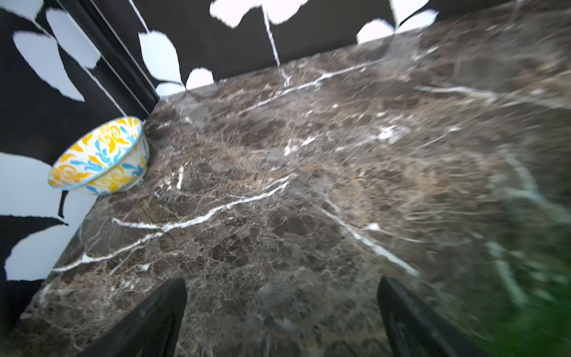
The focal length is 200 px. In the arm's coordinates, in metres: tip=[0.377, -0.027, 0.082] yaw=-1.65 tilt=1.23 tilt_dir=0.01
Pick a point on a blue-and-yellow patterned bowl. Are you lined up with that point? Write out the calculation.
Blue-and-yellow patterned bowl: pixel (102, 157)
Where the gripper would land if lowered straight down: (303, 315)
Gap right in the picture: about -0.288 m
Gap up in the picture: about 0.195 m
Picture right, in the arm's axes = (cos(yaw), sin(yaw)) = (cos(-1.65), sin(-1.65)) = (-0.079, -0.997)
Picture up, in the arm's axes = (-sin(yaw), cos(yaw)) = (0.997, -0.079)
Move = gap right * picture right + gap up * picture up = -0.288 * (-0.079, -0.997) + 0.195 * (0.997, -0.079) = (0.217, 0.272) m
Target = tip + move = (0.377, -0.027) + (0.217, 0.272) = (0.594, 0.245) m
Distance to move = sqrt(0.217^2 + 0.272^2) = 0.348 m
Lined up (within 0.02 m)? 0.348 >= 0.02, so no
